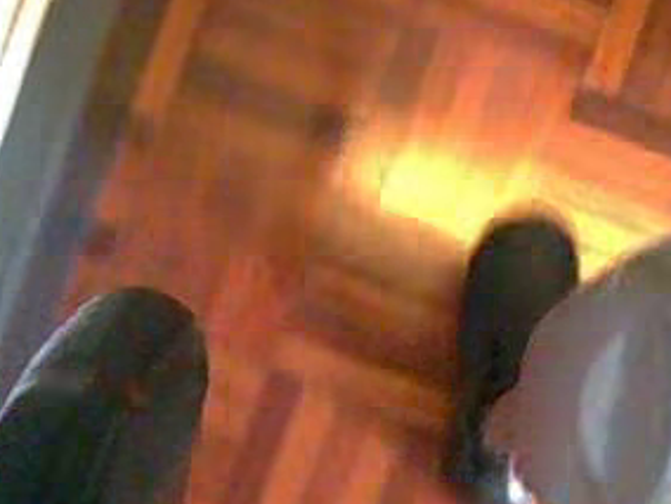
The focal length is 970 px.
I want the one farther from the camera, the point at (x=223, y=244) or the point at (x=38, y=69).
The point at (x=223, y=244).
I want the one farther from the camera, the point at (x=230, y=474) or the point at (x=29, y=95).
The point at (x=230, y=474).
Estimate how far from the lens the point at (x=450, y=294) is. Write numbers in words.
Sixty-five centimetres.
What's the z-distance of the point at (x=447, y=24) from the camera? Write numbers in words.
Sixty-five centimetres.
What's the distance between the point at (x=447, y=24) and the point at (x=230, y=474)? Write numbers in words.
Thirty-four centimetres.
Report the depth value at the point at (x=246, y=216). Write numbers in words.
Sixty-five centimetres.
